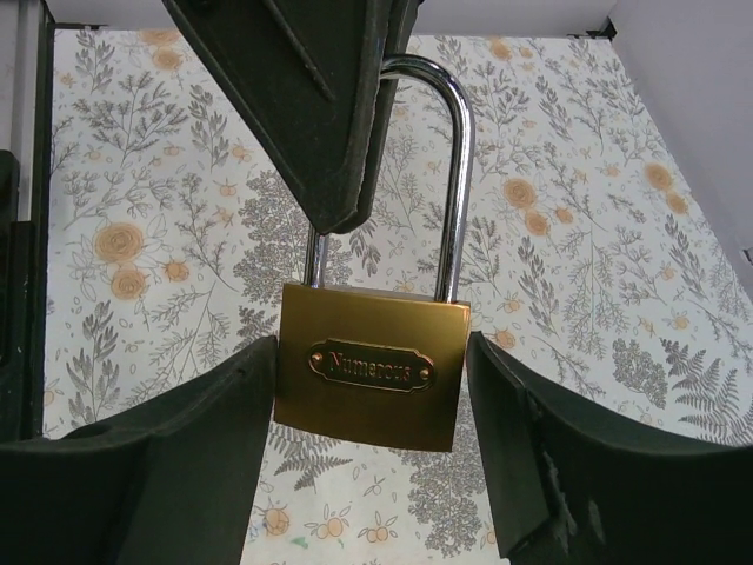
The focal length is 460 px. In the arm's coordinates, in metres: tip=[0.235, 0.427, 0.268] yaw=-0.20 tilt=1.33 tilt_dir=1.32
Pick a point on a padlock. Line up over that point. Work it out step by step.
Padlock: at (370, 359)
Going straight down, the gripper lands at: (372, 347)
Error right in the picture ~ -0.003 m
Error up in the picture ~ -0.009 m
Picture right, in the arm's axes = (cos(yaw), sin(yaw)) = (cos(-0.20), sin(-0.20)) = (0.980, -0.199)
Picture up, in the arm's axes = (-sin(yaw), cos(yaw)) = (0.199, 0.980)
Move = error right * picture right + error up * picture up = -0.003 * (0.980, -0.199) + (-0.009) * (0.199, 0.980) = (-0.005, -0.008) m
Target = tip + move = (0.235, 0.427) + (-0.005, -0.008) = (0.230, 0.419) m
Length of the move = sqrt((-0.005)**2 + (-0.008)**2) = 0.009 m
Lined up before moving (within 0.02 m)? 0.009 < 0.02, so yes
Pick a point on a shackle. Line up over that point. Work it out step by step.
Shackle: at (414, 67)
Going straight down, the gripper lands at: (372, 347)
Error right in the picture ~ 0.001 m
Error up in the picture ~ 0.066 m
Picture right, in the arm's axes = (cos(yaw), sin(yaw)) = (cos(-0.20), sin(-0.20)) = (0.980, -0.199)
Picture up, in the arm's axes = (-sin(yaw), cos(yaw)) = (0.199, 0.980)
Move = error right * picture right + error up * picture up = 0.001 * (0.980, -0.199) + 0.066 * (0.199, 0.980) = (0.014, 0.064) m
Target = tip + move = (0.235, 0.427) + (0.014, 0.064) = (0.249, 0.491) m
Length of the move = sqrt(0.014**2 + 0.064**2) = 0.066 m
Lined up before moving (within 0.02 m)? 0.066 >= 0.02, so no
